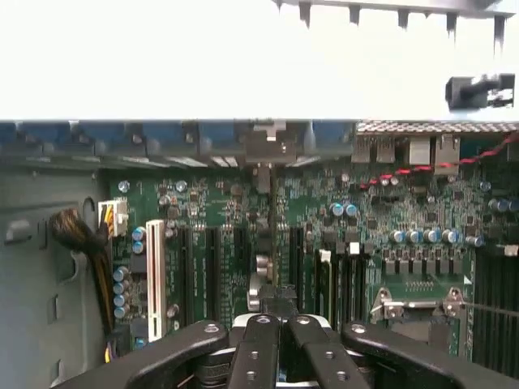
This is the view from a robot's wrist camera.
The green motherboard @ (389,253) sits 241 millimetres from the camera.
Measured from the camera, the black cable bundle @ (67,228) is 166 millimetres away.
